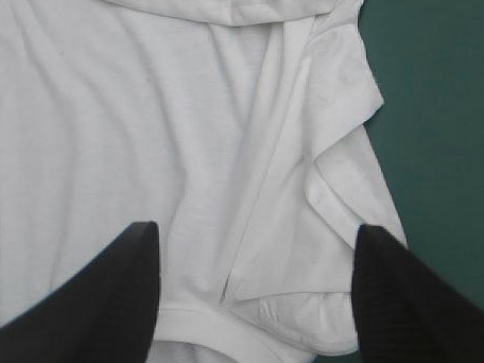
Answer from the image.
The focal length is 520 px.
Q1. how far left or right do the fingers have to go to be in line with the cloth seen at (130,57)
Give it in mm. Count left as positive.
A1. 97

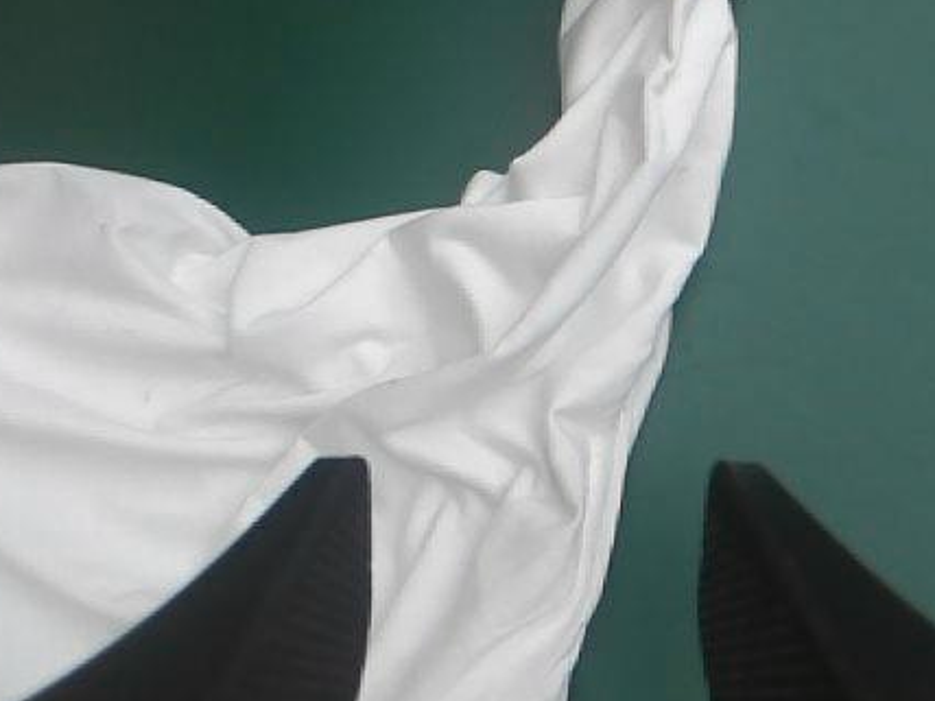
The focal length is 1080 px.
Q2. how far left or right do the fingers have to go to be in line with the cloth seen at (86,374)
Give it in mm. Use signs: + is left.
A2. 162

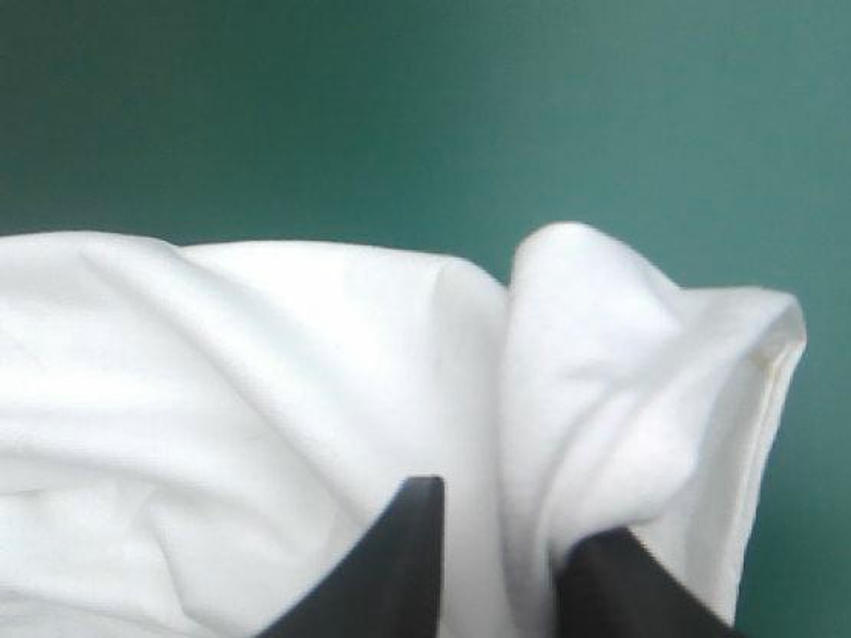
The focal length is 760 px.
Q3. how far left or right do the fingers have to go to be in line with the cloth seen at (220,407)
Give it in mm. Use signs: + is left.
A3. 70

